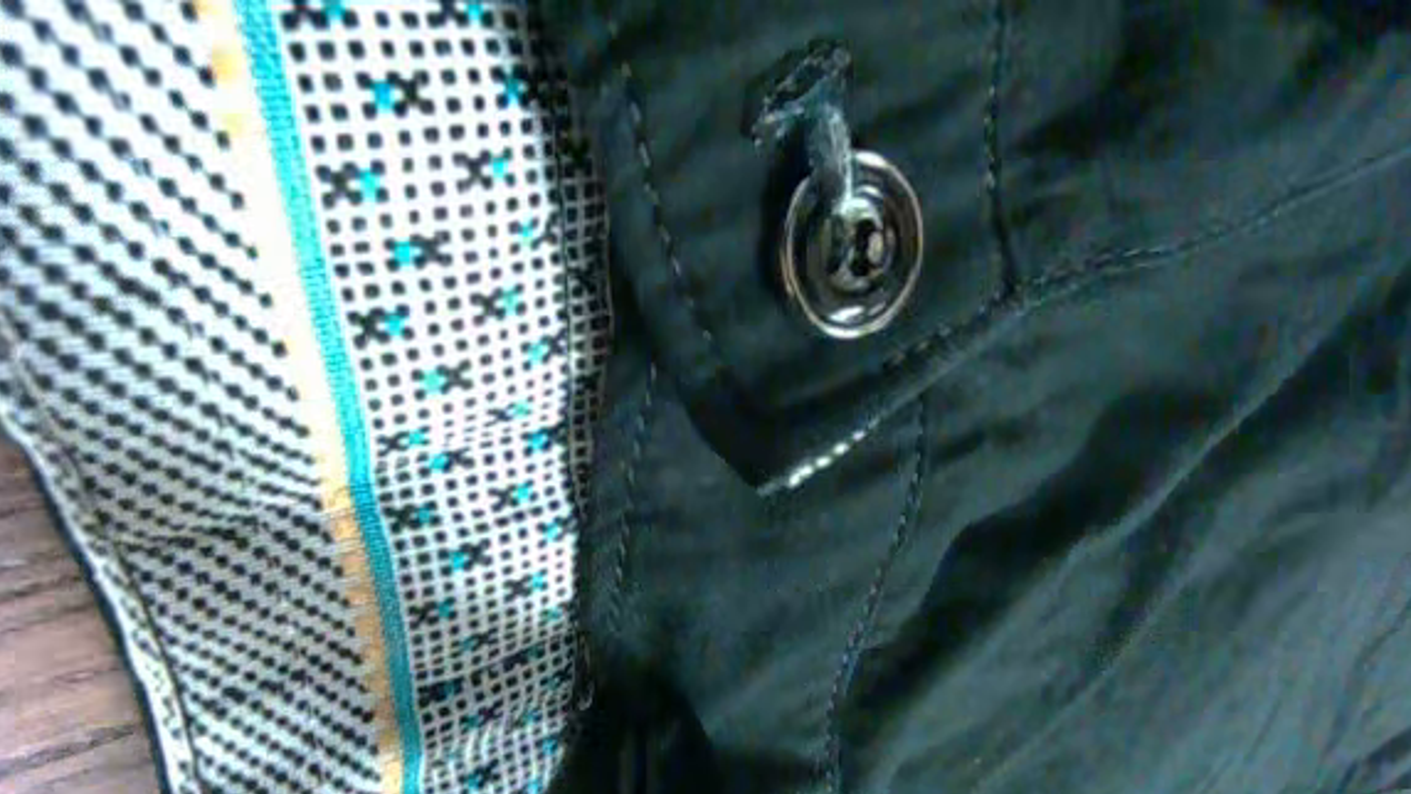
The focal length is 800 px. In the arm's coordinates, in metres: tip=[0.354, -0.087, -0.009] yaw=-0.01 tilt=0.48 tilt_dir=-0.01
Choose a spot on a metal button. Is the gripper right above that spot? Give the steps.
Metal button: at (849, 247)
Where the gripper would land: (637, 719)
Gap right in the image ≈ 0.024 m
Gap up in the image ≈ 0.054 m
Image right, in the arm's axes = (cos(yaw), sin(yaw)) = (cos(-0.01), sin(-0.01)) = (1.000, -0.010)
Image up, in the arm's axes = (-sin(yaw), cos(yaw)) = (0.010, 1.000)
Move = gap right × image right + gap up × image up = 0.024 × (1.000, -0.010) + 0.054 × (0.010, 1.000) = (0.025, 0.054) m
New position = tip + move = (0.354, -0.087) + (0.025, 0.054) = (0.379, -0.033) m
Length of the move = √(0.025² + 0.054²) = 0.060 m
Lined up (within 0.02 m)? 0.060 ≥ 0.02, so no
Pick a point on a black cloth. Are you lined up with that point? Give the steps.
Black cloth: at (1091, 543)
Where the gripper would land: (637, 719)
Gap right in the image ≈ 0.084 m
Gap up in the image ≈ 0.001 m
Image right, in the arm's axes = (cos(yaw), sin(yaw)) = (cos(-0.01), sin(-0.01)) = (1.000, -0.010)
Image up, in the arm's axes = (-sin(yaw), cos(yaw)) = (0.010, 1.000)
Move = gap right × image right + gap up × image up = 0.084 × (1.000, -0.010) + 0.001 × (0.010, 1.000) = (0.084, 0.000) m
New position = tip + move = (0.354, -0.087) + (0.084, 0.000) = (0.438, -0.087) m
Length of the move = √(0.084² + 0.000²) = 0.084 m
Lined up (within 0.02 m)? 0.084 ≥ 0.02, so no
